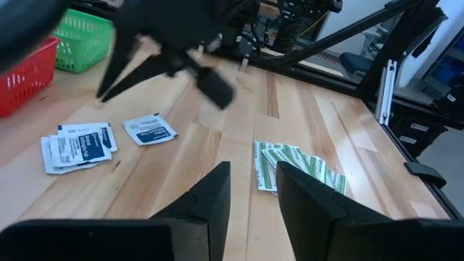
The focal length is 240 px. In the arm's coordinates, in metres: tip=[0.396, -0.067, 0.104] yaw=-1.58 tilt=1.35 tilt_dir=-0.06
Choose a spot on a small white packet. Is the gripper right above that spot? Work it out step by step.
Small white packet: pixel (148, 130)
Where the gripper would land: below the picture
Offset right in the picture ≈ -0.091 m
Offset up in the picture ≈ 0.158 m
Picture right, in the arm's axes = (cos(yaw), sin(yaw)) = (cos(-1.58), sin(-1.58)) = (-0.009, -1.000)
Picture up, in the arm's axes = (-sin(yaw), cos(yaw)) = (1.000, -0.009)
Move = offset right · picture right + offset up · picture up = -0.091 · (-0.009, -1.000) + 0.158 · (1.000, -0.009) = (0.159, 0.090) m
Target = tip + move = (0.396, -0.067) + (0.159, 0.090) = (0.555, 0.023) m
Distance to move = √(0.159² + 0.090²) = 0.183 m
Lined up (within 0.02 m)? 0.183 ≥ 0.02, so no
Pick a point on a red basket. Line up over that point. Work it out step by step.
Red basket: pixel (26, 80)
Where the gripper would land: below the picture
Offset right in the picture ≈ -0.225 m
Offset up in the picture ≈ 0.161 m
Picture right, in the arm's axes = (cos(yaw), sin(yaw)) = (cos(-1.58), sin(-1.58)) = (-0.009, -1.000)
Picture up, in the arm's axes = (-sin(yaw), cos(yaw)) = (1.000, -0.009)
Move = offset right · picture right + offset up · picture up = -0.225 · (-0.009, -1.000) + 0.161 · (1.000, -0.009) = (0.163, 0.224) m
Target = tip + move = (0.396, -0.067) + (0.163, 0.224) = (0.559, 0.157) m
Distance to move = √(0.163² + 0.224²) = 0.277 m
Lined up already (within 0.02 m)? 0.277 ≥ 0.02, so no
